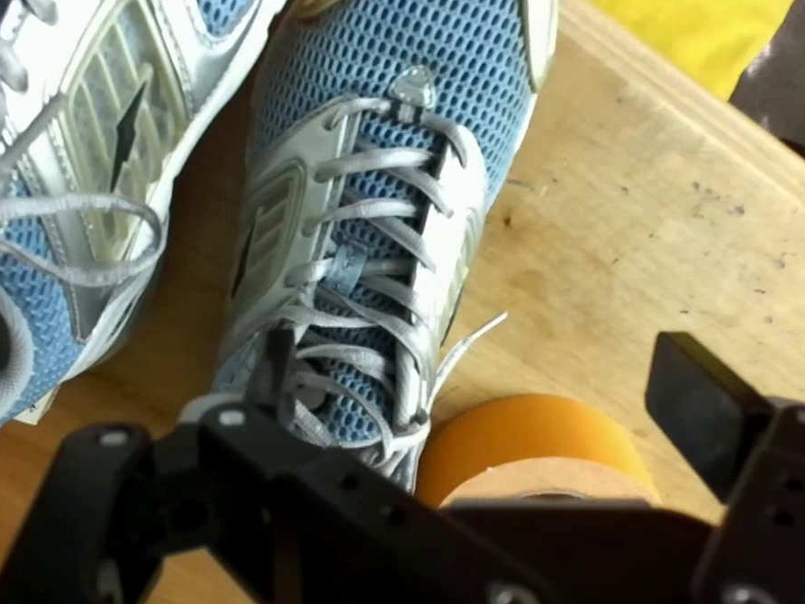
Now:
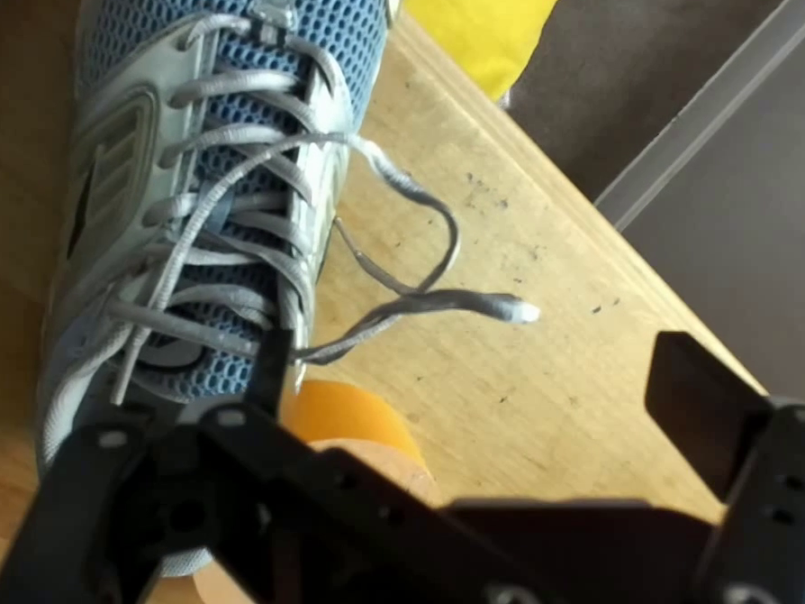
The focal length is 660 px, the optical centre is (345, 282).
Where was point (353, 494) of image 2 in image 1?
on the gripper
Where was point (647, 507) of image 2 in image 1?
on the gripper
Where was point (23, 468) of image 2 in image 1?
hidden
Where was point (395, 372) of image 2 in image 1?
[617, 387]
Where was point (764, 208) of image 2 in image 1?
out of view
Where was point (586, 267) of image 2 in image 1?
out of view
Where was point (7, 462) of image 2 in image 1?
hidden
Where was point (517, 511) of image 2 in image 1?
on the gripper
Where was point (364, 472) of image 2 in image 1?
on the gripper
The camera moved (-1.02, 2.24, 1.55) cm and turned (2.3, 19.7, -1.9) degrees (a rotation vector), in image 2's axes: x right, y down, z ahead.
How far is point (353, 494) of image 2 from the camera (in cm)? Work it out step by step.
In image 1: it moves with the camera, so can't triangulate
Depth by eye ≈ 8.8 cm
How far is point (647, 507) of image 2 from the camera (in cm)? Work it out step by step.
In image 1: it moves with the camera, so can't triangulate
Depth by eye ≈ 9.7 cm
